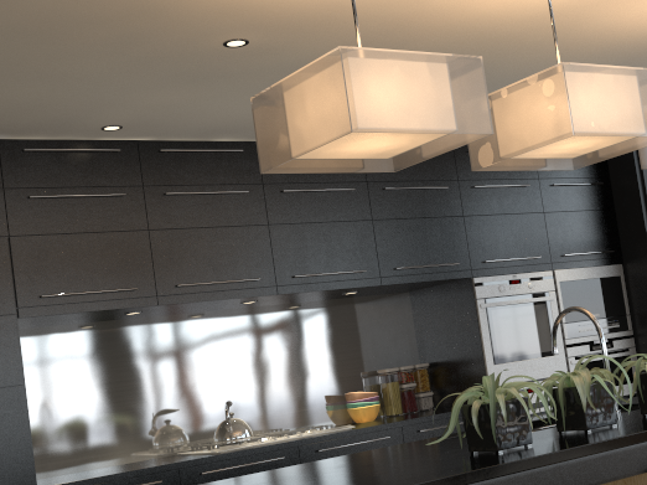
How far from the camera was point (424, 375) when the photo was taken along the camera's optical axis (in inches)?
287

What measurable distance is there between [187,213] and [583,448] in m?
3.38

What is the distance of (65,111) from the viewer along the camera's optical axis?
5181 millimetres

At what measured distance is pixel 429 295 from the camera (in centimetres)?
733

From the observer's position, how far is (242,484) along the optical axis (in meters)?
3.42

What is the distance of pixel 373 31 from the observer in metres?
4.55

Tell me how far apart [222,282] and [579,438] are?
3069mm

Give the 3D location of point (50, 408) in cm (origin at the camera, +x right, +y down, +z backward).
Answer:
(-148, 91, -610)

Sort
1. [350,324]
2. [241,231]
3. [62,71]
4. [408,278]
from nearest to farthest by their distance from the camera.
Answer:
[62,71], [241,231], [408,278], [350,324]

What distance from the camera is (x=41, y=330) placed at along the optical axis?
6.15 m

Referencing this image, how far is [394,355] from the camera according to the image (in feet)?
24.2

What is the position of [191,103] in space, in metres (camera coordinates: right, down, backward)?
(-0.62, -0.66, -5.32)

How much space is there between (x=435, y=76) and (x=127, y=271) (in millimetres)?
2813

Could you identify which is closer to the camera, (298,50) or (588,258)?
(298,50)

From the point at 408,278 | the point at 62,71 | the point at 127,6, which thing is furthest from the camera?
the point at 408,278

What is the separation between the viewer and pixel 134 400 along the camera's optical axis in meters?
6.36

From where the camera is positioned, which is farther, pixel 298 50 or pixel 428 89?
pixel 298 50

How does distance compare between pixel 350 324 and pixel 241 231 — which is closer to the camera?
pixel 241 231

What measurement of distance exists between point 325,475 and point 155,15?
1806 mm

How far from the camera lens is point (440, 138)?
366 centimetres

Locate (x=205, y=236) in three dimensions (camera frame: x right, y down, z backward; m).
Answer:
(-0.63, -0.03, -6.00)

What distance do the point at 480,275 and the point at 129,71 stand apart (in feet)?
10.1

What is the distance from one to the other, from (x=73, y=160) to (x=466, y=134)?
275 centimetres
